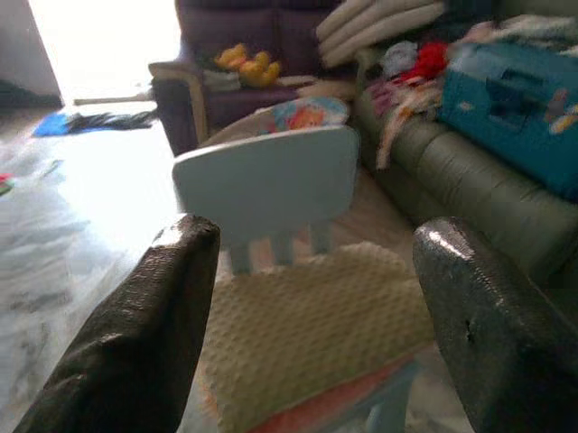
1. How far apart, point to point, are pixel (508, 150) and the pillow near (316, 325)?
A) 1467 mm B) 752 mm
B
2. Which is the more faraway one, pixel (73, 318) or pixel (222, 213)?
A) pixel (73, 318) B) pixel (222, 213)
A
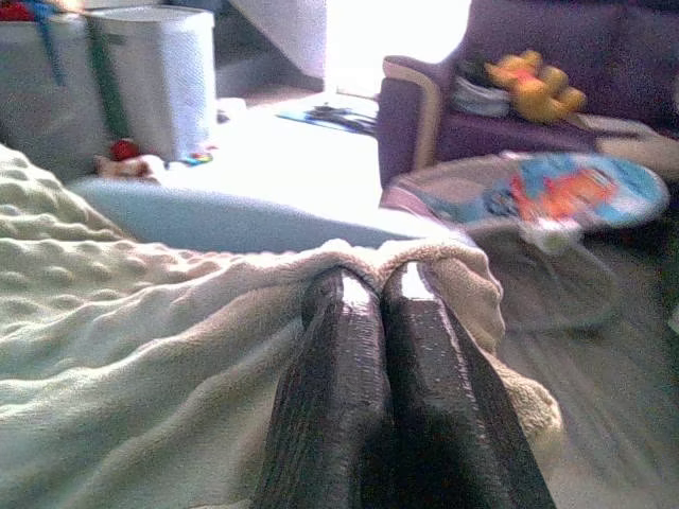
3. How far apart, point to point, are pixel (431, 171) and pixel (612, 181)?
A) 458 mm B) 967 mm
A
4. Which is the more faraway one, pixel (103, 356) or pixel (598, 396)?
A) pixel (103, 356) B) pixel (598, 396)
B
